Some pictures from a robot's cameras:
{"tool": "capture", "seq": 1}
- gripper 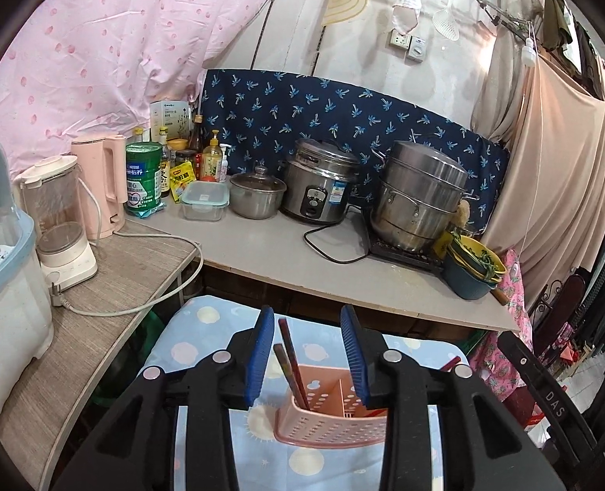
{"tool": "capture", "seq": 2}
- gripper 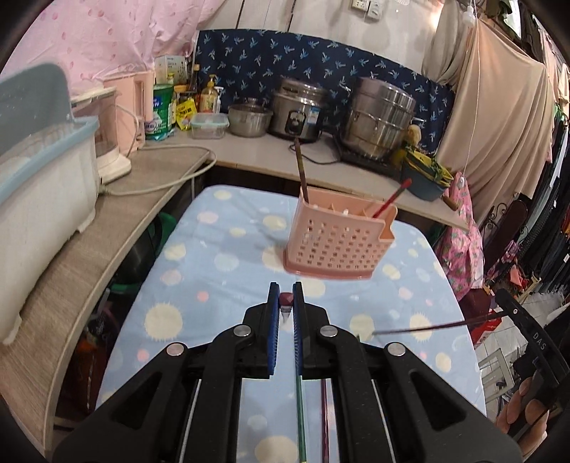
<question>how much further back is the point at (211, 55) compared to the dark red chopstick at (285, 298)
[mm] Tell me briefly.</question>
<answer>Something like 721 millimetres.</answer>
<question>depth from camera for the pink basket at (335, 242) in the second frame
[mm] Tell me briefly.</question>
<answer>Estimated at 352 millimetres.</answer>
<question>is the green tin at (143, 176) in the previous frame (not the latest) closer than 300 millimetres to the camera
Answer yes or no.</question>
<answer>no</answer>
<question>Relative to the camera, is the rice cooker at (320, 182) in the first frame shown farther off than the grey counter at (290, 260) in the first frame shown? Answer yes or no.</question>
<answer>yes</answer>
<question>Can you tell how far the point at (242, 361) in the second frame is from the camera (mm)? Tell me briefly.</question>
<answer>Its depth is about 64 millimetres.</answer>
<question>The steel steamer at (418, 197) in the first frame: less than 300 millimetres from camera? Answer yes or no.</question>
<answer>no</answer>
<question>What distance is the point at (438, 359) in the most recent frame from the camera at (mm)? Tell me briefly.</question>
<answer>Approximately 288 millimetres.</answer>
